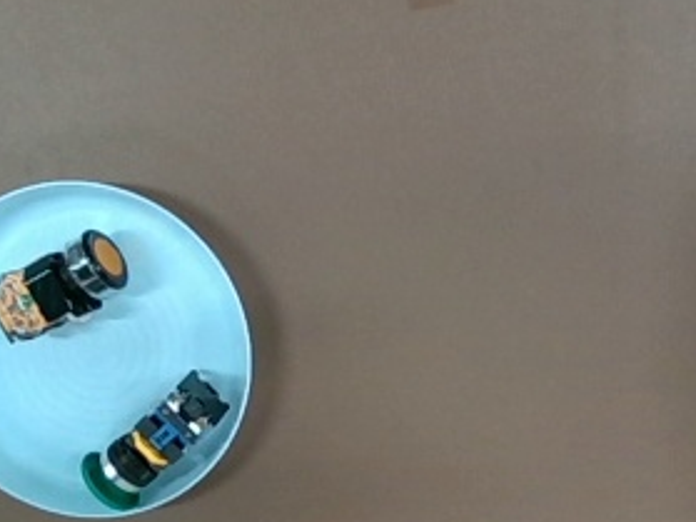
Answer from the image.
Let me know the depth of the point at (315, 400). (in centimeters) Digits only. 53.7
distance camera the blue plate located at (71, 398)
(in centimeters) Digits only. 55.6
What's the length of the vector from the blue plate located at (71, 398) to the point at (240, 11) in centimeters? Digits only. 23.4
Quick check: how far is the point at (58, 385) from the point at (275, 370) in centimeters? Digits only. 12.5
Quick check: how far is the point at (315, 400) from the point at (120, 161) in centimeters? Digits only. 16.7
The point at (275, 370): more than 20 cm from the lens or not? yep
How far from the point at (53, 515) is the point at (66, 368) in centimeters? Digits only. 9.0
